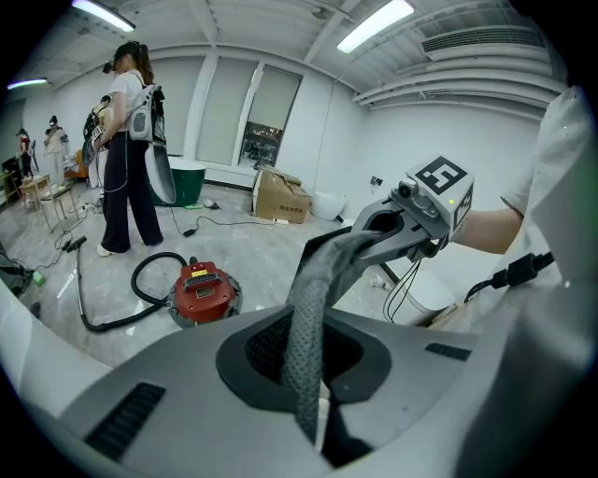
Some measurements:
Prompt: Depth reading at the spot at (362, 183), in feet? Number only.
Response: 7.9

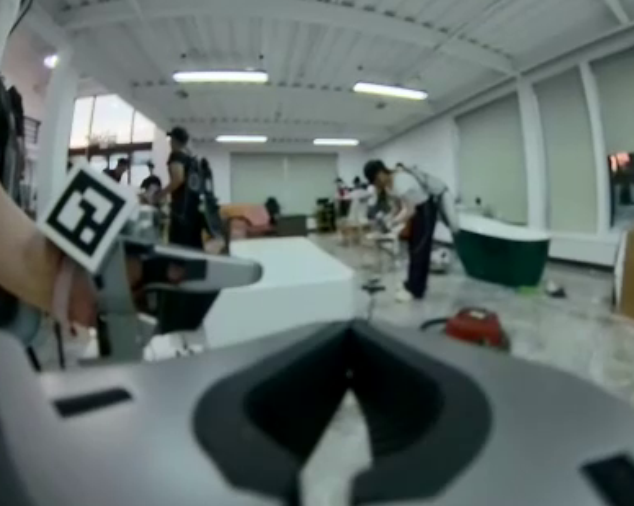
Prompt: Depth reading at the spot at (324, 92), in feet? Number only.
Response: 11.6

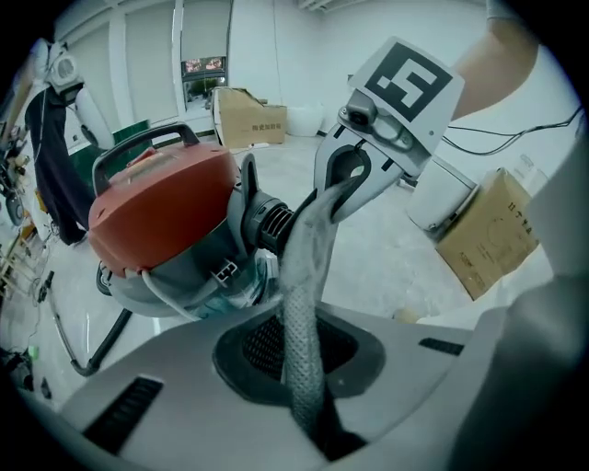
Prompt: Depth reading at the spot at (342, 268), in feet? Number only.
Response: 1.8

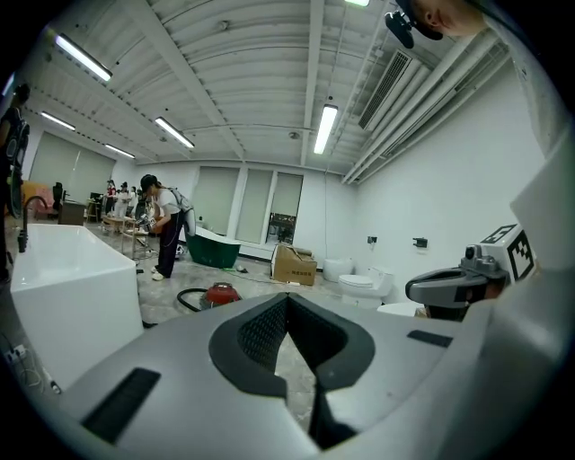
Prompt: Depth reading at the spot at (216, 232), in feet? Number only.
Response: 12.0

